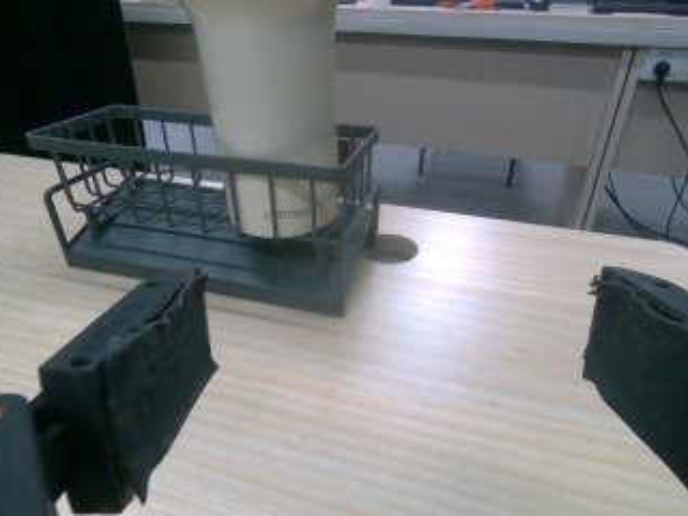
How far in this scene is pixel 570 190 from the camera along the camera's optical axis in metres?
1.65

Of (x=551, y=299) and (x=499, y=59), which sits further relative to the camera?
(x=499, y=59)

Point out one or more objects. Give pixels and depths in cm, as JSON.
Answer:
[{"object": "basket", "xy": [211, 231], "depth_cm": 36.1}]

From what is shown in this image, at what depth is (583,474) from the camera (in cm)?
21.3

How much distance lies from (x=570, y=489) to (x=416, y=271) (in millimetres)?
185

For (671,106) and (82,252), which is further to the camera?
(671,106)

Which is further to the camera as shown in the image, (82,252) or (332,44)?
(82,252)

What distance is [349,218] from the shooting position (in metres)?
0.31

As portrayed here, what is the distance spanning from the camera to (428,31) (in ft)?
4.42

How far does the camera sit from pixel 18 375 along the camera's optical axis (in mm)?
270

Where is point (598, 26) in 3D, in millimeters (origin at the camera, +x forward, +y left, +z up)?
(1221, -679, 617)

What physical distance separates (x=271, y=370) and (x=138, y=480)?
20.3cm

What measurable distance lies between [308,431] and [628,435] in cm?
16.1

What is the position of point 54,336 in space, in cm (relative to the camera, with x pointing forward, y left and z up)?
(29.8, 18.3, -5.0)

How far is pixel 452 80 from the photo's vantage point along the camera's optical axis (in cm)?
141.8

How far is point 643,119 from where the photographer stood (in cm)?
130.2

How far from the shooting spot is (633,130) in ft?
4.36

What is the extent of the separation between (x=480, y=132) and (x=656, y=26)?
20.39 inches
